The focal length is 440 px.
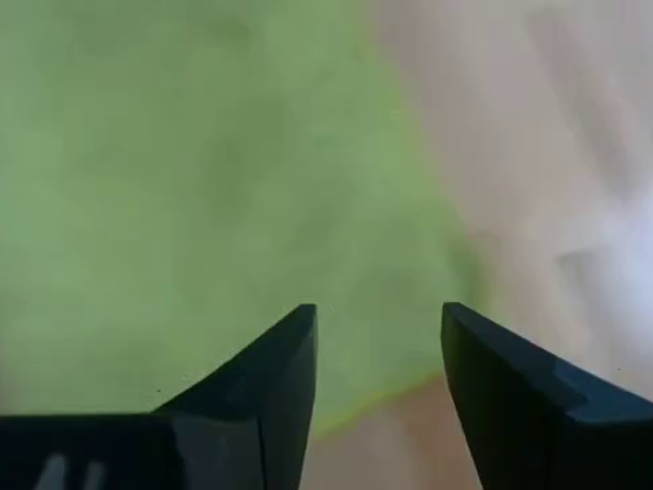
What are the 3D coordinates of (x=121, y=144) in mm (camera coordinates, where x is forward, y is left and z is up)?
(154, 70, 34)

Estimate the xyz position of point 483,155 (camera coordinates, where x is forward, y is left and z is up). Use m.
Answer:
(0.185, -0.067, 0.038)

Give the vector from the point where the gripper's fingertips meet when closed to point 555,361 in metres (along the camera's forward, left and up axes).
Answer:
(-0.036, -0.025, -0.001)

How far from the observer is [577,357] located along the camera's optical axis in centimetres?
17.6

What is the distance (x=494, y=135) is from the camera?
7.42 inches

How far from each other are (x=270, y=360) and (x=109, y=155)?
4.41 inches

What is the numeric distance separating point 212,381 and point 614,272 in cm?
18.7

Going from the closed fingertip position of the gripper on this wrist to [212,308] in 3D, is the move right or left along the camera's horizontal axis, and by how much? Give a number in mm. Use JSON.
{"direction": "left", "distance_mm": 52}

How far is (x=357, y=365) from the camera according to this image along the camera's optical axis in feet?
0.511

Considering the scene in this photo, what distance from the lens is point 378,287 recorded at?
0.163m

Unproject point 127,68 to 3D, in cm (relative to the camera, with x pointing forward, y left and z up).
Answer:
(15.9, 7.1, 6.3)

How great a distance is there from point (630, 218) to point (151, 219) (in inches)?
7.99

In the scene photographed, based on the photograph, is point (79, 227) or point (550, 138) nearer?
point (79, 227)

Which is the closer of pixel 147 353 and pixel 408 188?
pixel 147 353

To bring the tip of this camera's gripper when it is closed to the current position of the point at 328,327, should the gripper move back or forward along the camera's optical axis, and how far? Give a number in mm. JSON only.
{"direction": "forward", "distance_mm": 47}

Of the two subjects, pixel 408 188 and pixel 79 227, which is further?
pixel 408 188

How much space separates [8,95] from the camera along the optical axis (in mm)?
148

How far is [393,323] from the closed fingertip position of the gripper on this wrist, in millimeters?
55

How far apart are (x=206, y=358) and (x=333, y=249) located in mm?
58

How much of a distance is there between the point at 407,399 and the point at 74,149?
0.471 ft

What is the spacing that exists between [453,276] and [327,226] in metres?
0.053

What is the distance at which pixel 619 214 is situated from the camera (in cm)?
19.5

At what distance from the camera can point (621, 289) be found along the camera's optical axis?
187 millimetres

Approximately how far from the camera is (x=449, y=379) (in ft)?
0.320

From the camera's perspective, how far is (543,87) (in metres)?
0.200
